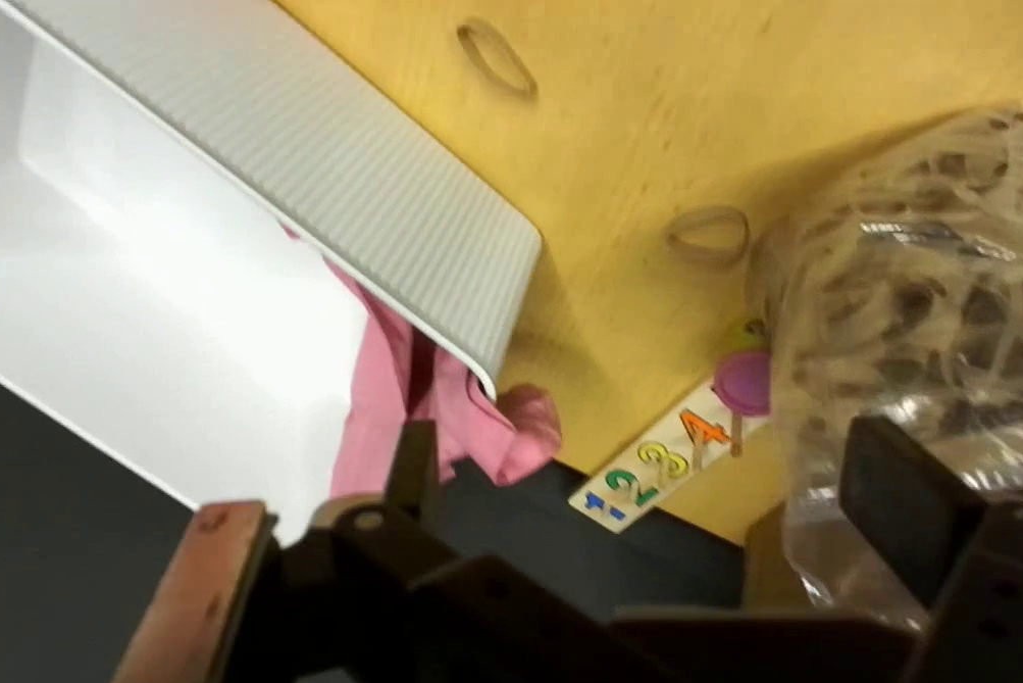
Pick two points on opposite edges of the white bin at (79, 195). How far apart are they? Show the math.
Physical size ≈ 31.5 cm
Opposite edges: (57, 420), (312, 37)
Size in the image = √((312 - 57)² + (420 - 37)²) = 460 px
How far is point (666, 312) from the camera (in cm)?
51.7
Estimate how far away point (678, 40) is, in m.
0.41
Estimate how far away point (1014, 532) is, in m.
0.10
